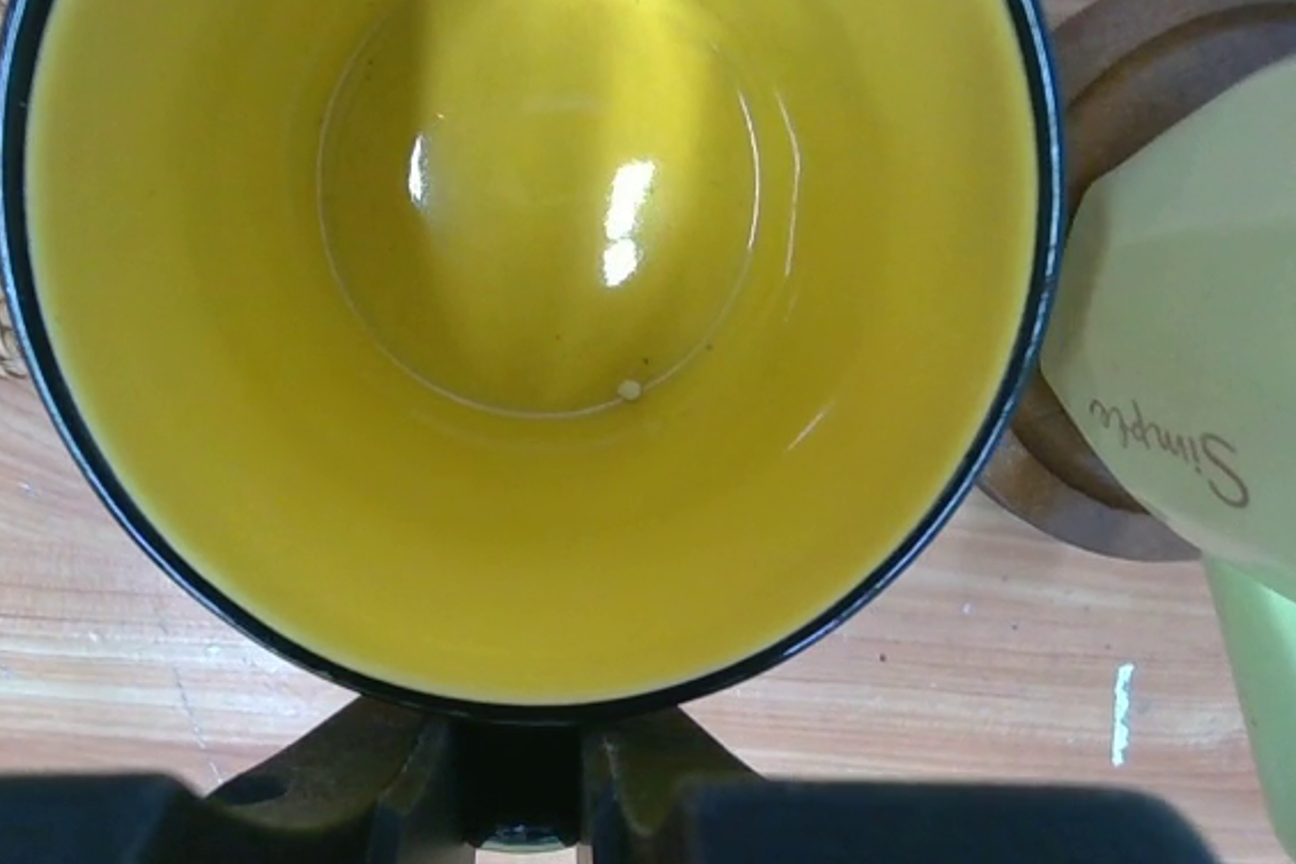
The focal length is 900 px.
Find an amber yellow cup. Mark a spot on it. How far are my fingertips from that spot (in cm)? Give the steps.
Where the fingertips would meet: pixel (531, 626), depth ≈ 14.9 cm
Amber yellow cup: pixel (534, 332), depth ≈ 14.8 cm
Forward = object depth - fingertip depth = 14.8 - 14.9 = -0.1 cm
Right of the fingertips ≈ 0.0 cm
Down from the fingertips ≈ -4.9 cm
Total distance = √(forward² + right² + down²) = √((-0.1)² + 0.0² + (-4.9)²) = 4.9 cm
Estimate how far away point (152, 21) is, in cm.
8.4
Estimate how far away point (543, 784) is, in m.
0.10
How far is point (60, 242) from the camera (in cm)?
7.8
